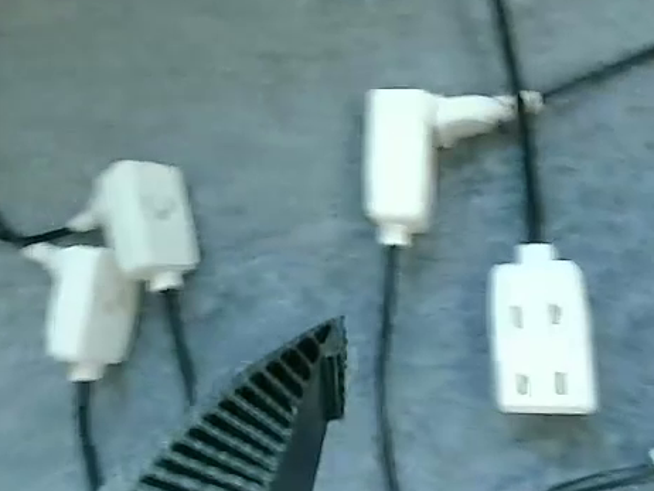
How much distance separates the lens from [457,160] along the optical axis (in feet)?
0.888

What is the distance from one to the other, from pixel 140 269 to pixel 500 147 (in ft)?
0.534

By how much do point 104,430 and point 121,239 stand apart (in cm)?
9.3

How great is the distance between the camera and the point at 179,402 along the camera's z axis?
0.295m

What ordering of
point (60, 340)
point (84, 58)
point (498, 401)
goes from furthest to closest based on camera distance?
1. point (84, 58)
2. point (60, 340)
3. point (498, 401)

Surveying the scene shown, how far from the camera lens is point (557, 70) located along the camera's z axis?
26.4 centimetres

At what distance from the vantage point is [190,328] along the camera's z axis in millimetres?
304

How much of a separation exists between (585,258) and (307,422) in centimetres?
16.2

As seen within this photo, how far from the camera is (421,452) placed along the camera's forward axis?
0.241m

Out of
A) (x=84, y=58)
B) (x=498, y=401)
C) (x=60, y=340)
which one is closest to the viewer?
(x=498, y=401)

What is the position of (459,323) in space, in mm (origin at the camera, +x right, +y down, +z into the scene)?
(52, 31, 249)

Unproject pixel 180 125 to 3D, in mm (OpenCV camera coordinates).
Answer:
(-77, -64, 345)

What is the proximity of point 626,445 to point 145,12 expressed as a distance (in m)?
0.335

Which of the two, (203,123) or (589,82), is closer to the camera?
(589,82)

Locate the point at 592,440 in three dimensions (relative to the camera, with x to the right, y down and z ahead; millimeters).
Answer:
(91, 67, 216)

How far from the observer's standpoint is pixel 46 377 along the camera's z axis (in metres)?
0.335

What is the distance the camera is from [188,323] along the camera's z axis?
0.305m

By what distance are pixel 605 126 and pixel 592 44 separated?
0.127 feet

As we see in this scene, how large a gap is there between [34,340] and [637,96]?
31.1cm

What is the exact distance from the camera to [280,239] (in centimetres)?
29.8

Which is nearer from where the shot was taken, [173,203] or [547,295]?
[547,295]

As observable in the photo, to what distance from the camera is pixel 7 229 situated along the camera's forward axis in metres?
0.374
